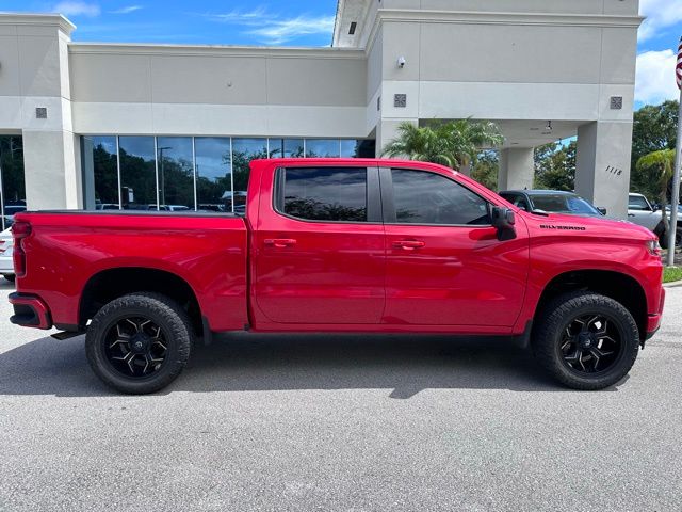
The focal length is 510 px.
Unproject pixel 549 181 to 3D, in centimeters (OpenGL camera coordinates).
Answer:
(1920, 683, -4716)

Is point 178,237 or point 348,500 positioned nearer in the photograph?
point 348,500

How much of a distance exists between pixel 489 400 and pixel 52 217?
3949 mm

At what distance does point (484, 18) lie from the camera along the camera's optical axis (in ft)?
49.9

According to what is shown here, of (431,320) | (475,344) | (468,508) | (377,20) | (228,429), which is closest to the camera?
(468,508)

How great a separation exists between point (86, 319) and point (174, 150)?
14675 mm

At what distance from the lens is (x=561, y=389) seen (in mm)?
4516

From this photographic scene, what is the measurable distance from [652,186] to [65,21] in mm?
35107

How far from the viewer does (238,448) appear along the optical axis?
342cm

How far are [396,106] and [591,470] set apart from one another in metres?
13.6

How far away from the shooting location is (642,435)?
362 centimetres

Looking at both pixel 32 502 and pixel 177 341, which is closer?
pixel 32 502

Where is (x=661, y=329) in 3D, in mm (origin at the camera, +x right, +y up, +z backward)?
(4146, -945, -6625)

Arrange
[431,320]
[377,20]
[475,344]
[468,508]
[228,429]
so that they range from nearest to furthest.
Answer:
[468,508], [228,429], [431,320], [475,344], [377,20]

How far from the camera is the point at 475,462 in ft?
10.6

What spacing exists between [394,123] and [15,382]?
1284cm

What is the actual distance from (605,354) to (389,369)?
1938 mm

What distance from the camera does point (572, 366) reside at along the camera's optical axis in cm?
453

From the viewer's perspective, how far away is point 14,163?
18.5 m

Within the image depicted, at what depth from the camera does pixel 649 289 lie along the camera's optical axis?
4.41m

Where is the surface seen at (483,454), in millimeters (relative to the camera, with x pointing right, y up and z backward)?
(929, -1298, -3342)

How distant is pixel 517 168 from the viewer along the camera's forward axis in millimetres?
24234
